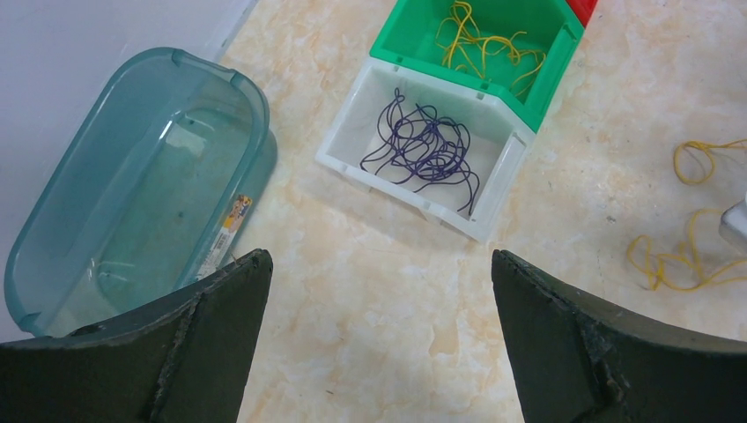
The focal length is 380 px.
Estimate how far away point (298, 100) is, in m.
0.492
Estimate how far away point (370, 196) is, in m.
0.437
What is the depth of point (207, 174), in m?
0.505
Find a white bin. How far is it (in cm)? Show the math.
Position in the image: (501, 134)
Edges: (342, 104), (512, 181)
Span in the image = sqrt((512 - 342)^2 + (181 - 104)^2) = 187 px
True span: about 18.2 cm
Distance from the camera = focal length * true span / span in the image = 380 * 18.2 / 187 = 37.0 cm
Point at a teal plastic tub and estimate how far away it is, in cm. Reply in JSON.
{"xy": [146, 204], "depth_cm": 52.1}
